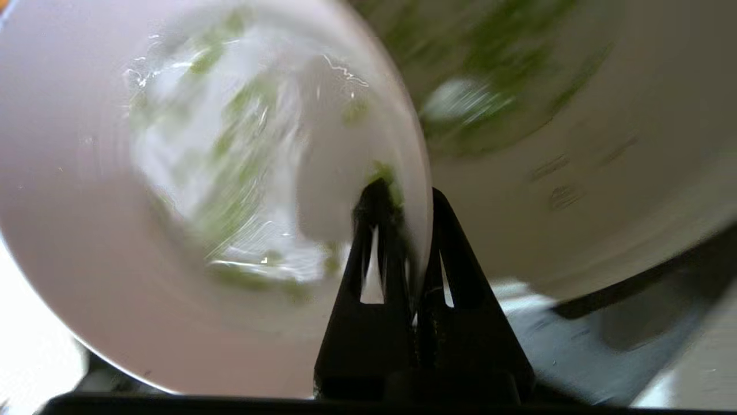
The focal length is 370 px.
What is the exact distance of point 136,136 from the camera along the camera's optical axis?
15.8cm

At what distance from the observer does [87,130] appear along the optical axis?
0.486 ft

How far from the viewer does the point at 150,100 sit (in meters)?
0.149

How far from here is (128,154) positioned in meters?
0.161

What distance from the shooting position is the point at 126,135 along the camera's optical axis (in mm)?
156

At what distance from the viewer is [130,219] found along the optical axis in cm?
16.6

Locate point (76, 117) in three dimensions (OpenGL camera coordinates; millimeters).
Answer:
(-115, 36, -143)

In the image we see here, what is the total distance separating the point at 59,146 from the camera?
0.473 ft

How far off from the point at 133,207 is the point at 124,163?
2.0 centimetres

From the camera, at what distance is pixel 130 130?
0.156 meters

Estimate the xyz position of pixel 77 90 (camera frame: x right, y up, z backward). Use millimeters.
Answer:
(-111, 45, -139)

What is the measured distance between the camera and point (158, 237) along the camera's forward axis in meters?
0.166

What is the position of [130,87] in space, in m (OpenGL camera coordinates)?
(-0.095, 0.048, -0.145)
